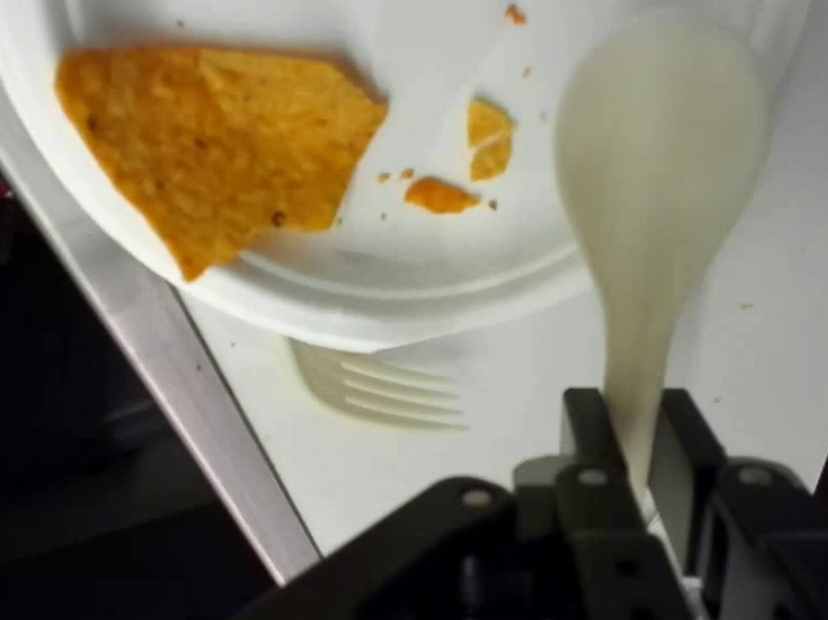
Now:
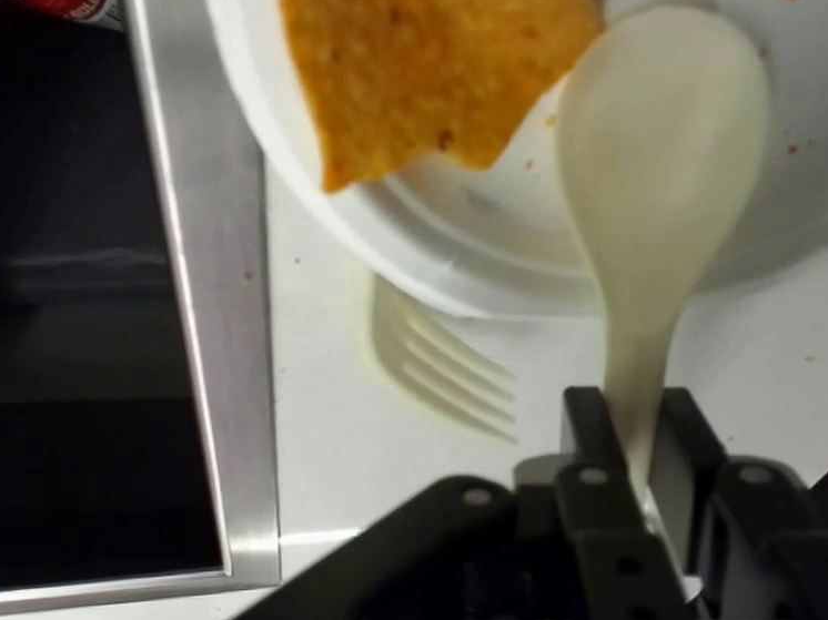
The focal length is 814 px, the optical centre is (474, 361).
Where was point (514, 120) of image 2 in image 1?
[336, 187]
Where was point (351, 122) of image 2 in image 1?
[189, 229]
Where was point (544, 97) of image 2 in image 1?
[360, 162]
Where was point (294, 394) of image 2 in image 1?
[287, 456]
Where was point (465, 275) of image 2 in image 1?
[359, 317]
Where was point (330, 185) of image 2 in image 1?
[188, 277]
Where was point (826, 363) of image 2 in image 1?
[765, 306]
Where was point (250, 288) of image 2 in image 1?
[206, 377]
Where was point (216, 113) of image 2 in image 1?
[115, 251]
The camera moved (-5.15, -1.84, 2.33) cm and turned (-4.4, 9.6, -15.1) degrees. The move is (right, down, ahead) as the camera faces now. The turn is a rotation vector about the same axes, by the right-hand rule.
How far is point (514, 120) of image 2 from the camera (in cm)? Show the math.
Match in image 1: (336, 187)
Lens distortion: small
Corrected for the turn = (336, 187) rotated by (4.4, -9.6, 15.1) degrees = (250, 62)
Parallax in x = 250 - 514 = -264 px
Pixels from centre = 250 - 474 = -224 px
Depth = (focal length · move right - pixels from centre · move ahead) / parallax = (814 · (-5.15) - (-224) · 2.33) / (-264) = (-4192.1 - (-521.92)) / (-264) = -3670.18 / (-264) = 13.9 cm
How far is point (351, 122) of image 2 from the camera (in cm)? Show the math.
Match in image 1: (189, 229)
Lens distortion: small
Corrected for the turn = (189, 229) rotated by (4.4, -9.6, 15.1) degrees = (78, 56)
Parallax in x = 78 - 351 = -273 px
Pixels from centre = 78 - 474 = -396 px
Depth = (focal length · move right - pixels from centre · move ahead) / parallax = (814 · (-5.15) - (-396) · 2.33) / (-273) = (-4192.1 - (-922.68)) / (-273) = -3269.42 / (-273) = 12.0 cm
